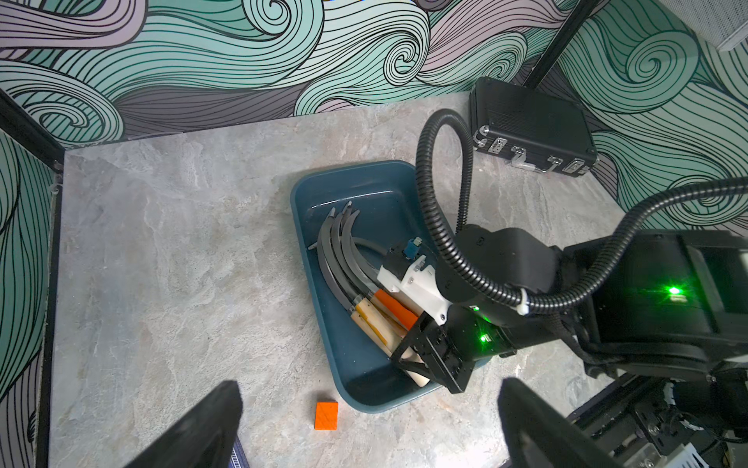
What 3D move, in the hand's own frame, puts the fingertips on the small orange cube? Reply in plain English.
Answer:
The TCP reaches the small orange cube after a tool-frame translation of 0.057 meters to the left, 0.262 meters down and 0.140 meters forward.
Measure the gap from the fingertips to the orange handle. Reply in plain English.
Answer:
Measured from the fingertips, the orange handle is 0.324 meters away.
